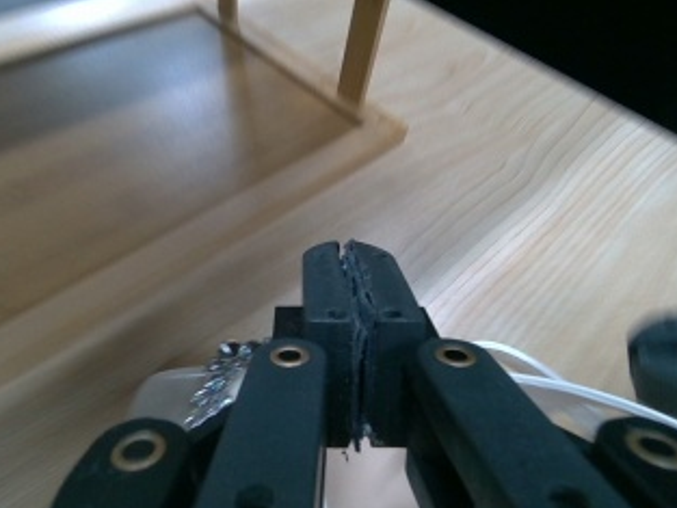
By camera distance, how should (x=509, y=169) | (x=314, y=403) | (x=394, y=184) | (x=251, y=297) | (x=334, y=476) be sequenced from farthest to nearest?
1. (x=509, y=169)
2. (x=394, y=184)
3. (x=251, y=297)
4. (x=334, y=476)
5. (x=314, y=403)

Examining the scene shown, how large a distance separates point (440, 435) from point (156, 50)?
345mm

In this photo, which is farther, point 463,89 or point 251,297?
point 463,89

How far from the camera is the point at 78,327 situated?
19.6 centimetres

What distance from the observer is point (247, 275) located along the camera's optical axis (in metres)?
0.230

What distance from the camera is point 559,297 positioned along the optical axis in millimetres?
254

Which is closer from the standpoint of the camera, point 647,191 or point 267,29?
point 647,191

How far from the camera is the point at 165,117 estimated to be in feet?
0.935

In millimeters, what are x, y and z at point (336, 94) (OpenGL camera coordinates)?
(-2, 109, -320)

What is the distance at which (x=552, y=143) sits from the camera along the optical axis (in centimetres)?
33.7

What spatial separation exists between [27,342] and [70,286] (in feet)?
0.106

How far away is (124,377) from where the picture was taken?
7.45 inches

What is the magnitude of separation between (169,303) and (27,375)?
0.213ft

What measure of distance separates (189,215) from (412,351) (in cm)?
19.1

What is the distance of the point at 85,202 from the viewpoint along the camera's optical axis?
0.236 meters

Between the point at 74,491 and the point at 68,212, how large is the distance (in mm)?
216

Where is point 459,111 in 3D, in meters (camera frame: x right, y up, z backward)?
(0.086, 0.102, -0.345)

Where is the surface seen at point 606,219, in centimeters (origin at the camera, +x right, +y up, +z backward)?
(16.0, 2.1, -29.7)

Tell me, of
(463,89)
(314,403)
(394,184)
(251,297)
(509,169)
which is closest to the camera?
(314,403)

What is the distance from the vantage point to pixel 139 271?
0.701ft

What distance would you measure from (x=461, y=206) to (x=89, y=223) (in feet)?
0.679

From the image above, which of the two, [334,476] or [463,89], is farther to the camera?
[463,89]

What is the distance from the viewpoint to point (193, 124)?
28.5 cm
